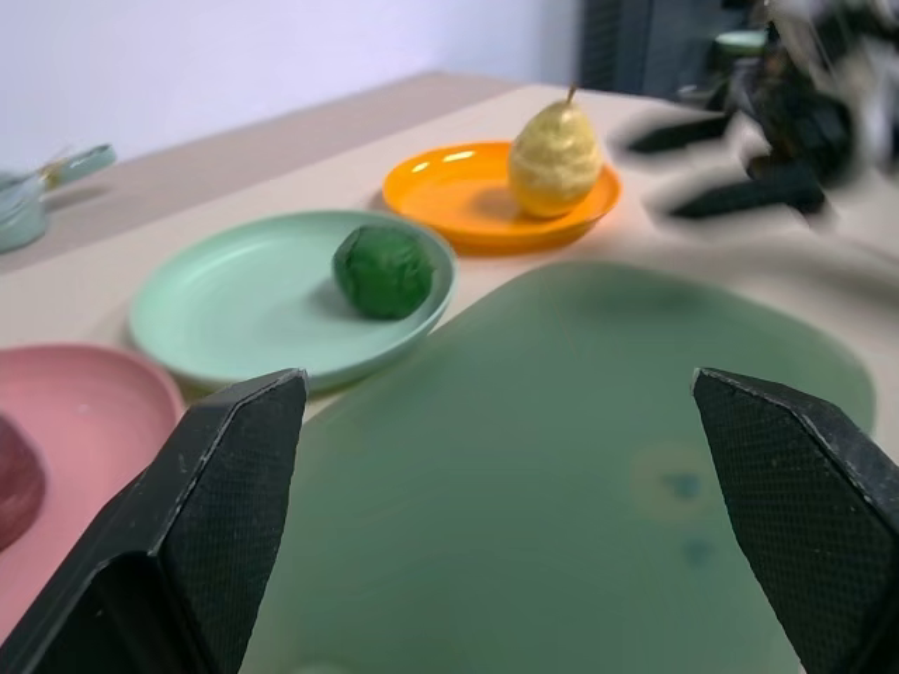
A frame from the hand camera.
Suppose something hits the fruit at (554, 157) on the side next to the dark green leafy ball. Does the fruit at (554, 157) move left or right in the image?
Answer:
right
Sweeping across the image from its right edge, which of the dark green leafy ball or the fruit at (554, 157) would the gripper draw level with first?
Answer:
the fruit
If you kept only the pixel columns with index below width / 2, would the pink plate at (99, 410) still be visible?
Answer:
yes
